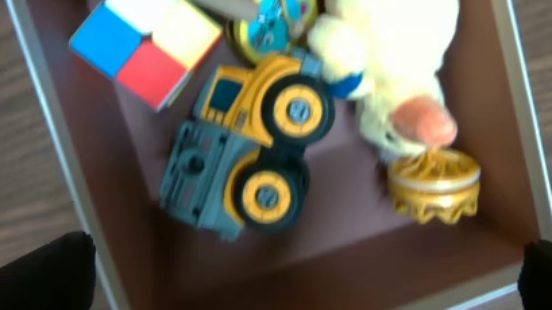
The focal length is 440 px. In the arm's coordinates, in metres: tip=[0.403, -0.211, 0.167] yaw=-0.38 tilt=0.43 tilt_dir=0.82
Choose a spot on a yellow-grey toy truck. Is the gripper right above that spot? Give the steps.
Yellow-grey toy truck: pixel (235, 181)
Spot straight below the gripper: (268, 156)
Gap right in the image ≈ -0.015 m
Gap up in the image ≈ -0.013 m
Image right, in the arm's axes = (cos(yaw), sin(yaw)) = (cos(-0.38), sin(-0.38)) = (0.929, -0.371)
Image up, in the arm's axes = (-sin(yaw), cos(yaw)) = (0.371, 0.929)
Move = gap right * image right + gap up * image up = -0.015 * (0.929, -0.371) + (-0.013) * (0.371, 0.929) = (-0.019, -0.007) m
New position = tip + move = (0.403, -0.211) + (-0.019, -0.007) = (0.384, -0.218) m
Distance to move = sqrt((-0.019)^2 + (-0.007)^2) = 0.02025 m
Lined up (within 0.02 m)? 0.02025 >= 0.02, so no
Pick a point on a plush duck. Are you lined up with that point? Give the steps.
Plush duck: pixel (382, 33)
Spot straight below the gripper: (268, 156)
Gap right in the image ≈ 0.051 m
Gap up in the image ≈ 0.058 m
Image right, in the arm's axes = (cos(yaw), sin(yaw)) = (cos(-0.38), sin(-0.38)) = (0.929, -0.371)
Image up, in the arm's axes = (-sin(yaw), cos(yaw)) = (0.371, 0.929)
Move = gap right * image right + gap up * image up = 0.051 * (0.929, -0.371) + 0.058 * (0.371, 0.929) = (0.069, 0.035) m
New position = tip + move = (0.403, -0.211) + (0.069, 0.035) = (0.472, -0.176) m
Distance to move = sqrt(0.069^2 + 0.035^2) = 0.077 m
Lined up (within 0.02 m)? 0.077 >= 0.02, so no
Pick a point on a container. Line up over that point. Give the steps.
Container: pixel (367, 274)
Spot straight below the gripper: (268, 156)
Gap right in the image ≈ 0.057 m
Gap up in the image ≈ -0.072 m
Image right, in the arm's axes = (cos(yaw), sin(yaw)) = (cos(-0.38), sin(-0.38)) = (0.929, -0.371)
Image up, in the arm's axes = (-sin(yaw), cos(yaw)) = (0.371, 0.929)
Move = gap right * image right + gap up * image up = 0.057 * (0.929, -0.371) + (-0.072) * (0.371, 0.929) = (0.026, -0.088) m
New position = tip + move = (0.403, -0.211) + (0.026, -0.088) = (0.429, -0.299) m
Distance to move = sqrt(0.026^2 + (-0.088)^2) = 0.092 m
Lined up to begin with (within 0.02 m)? 0.092 >= 0.02, so no
